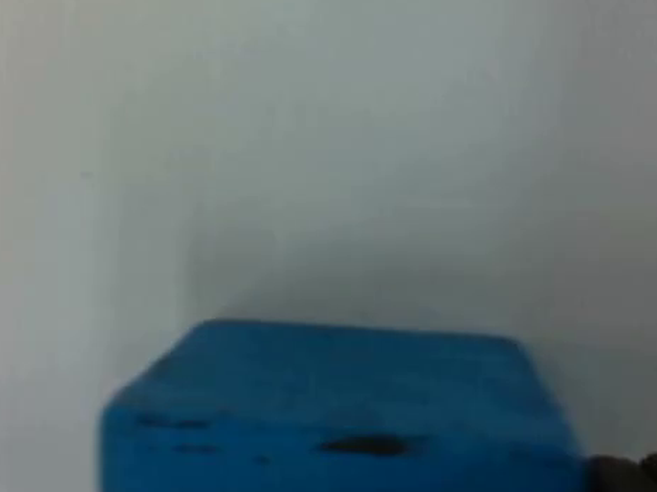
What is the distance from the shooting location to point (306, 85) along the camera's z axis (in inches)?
5.76

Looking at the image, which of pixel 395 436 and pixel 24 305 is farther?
pixel 24 305

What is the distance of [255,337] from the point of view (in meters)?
0.141

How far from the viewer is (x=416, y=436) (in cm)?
10.1

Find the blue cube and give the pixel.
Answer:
(341, 465)

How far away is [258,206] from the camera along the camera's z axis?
0.149 meters

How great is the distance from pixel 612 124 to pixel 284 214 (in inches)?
2.18

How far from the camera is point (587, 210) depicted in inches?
5.61

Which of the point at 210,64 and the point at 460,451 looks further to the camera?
the point at 210,64

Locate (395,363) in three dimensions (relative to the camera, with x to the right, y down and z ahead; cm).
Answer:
(1.0, 1.8, 13.0)

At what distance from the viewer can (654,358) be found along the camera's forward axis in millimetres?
143

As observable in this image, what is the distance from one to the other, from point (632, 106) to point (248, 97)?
62 mm

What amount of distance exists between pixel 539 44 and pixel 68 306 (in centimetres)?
9.3

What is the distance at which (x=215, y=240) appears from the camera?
15.0 centimetres

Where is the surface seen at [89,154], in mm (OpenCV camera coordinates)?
(-42, -16, 152)

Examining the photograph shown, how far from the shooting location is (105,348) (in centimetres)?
15.5

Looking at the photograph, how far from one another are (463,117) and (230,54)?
0.041 m
